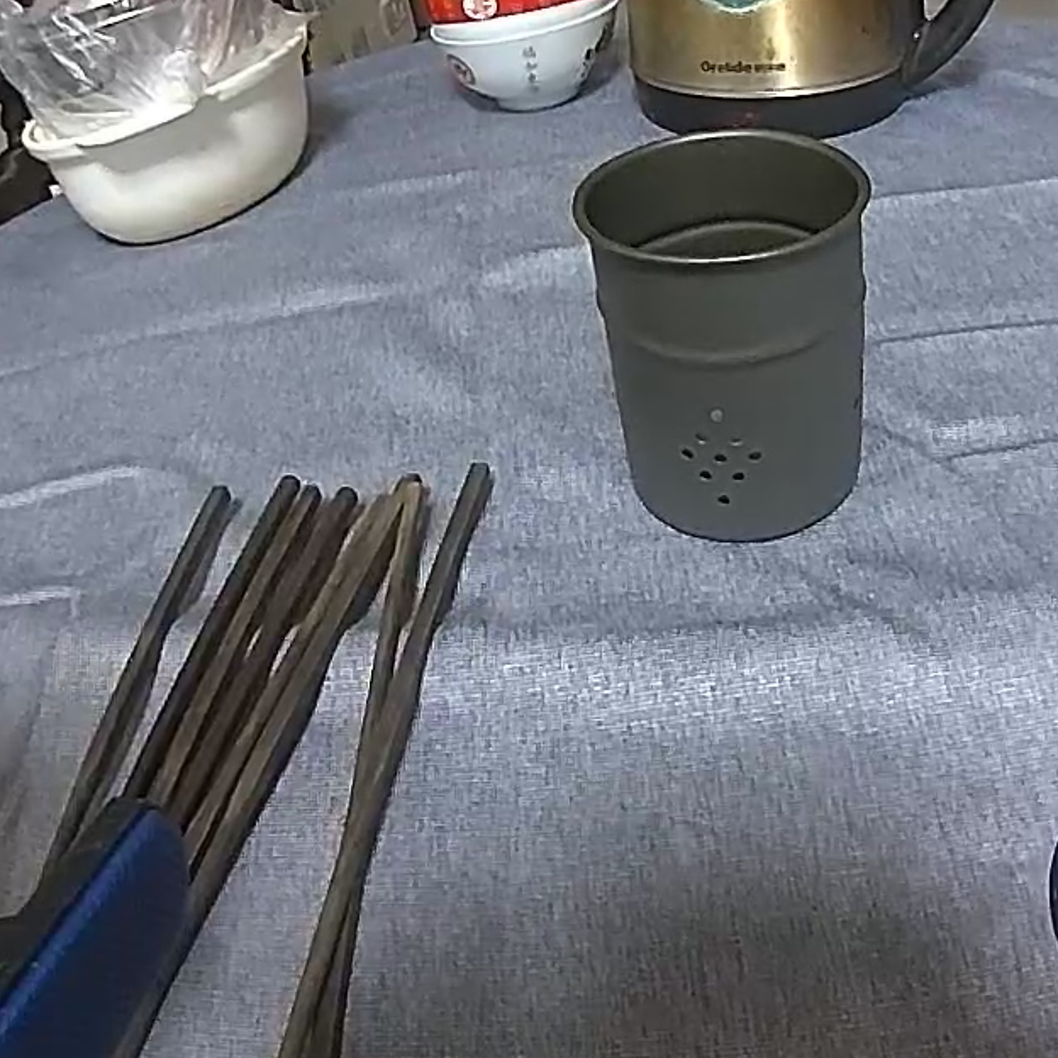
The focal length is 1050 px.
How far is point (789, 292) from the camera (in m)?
0.25
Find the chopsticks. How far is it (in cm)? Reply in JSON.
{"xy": [287, 716], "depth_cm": 27.7}
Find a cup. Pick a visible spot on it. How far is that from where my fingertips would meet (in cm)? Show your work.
Where the fingertips would meet: pixel (618, 789), depth ≈ 12.9 cm
Cup: pixel (728, 334), depth ≈ 26.0 cm
Forward = object depth - fingertip depth = 26.0 - 12.9 = 13.1 cm
Right of the fingertips ≈ 2.9 cm
Down from the fingertips ≈ -7.9 cm
Distance = sqrt(forward^2 + right^2 + down^2) = sqrt(13.1^2 + 2.9^2 + (-7.9)^2) = 15.6 cm
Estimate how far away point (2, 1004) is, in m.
0.07
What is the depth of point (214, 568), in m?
0.34
